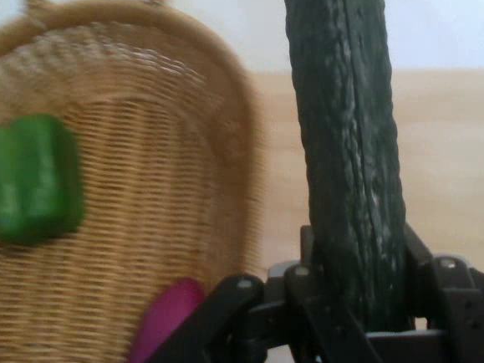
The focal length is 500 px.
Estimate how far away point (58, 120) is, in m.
0.366
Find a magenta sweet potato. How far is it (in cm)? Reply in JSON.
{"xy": [164, 316], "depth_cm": 30.1}
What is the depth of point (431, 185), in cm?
36.8
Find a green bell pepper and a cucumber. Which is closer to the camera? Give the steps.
Green bell pepper: at (33, 177), depth ≈ 33.2 cm
Cucumber: at (352, 161), depth ≈ 14.2 cm
Compare the depths: 14.2 < 33.2
Answer: cucumber
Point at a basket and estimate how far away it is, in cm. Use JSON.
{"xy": [156, 218], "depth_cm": 37.6}
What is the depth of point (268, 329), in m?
0.130
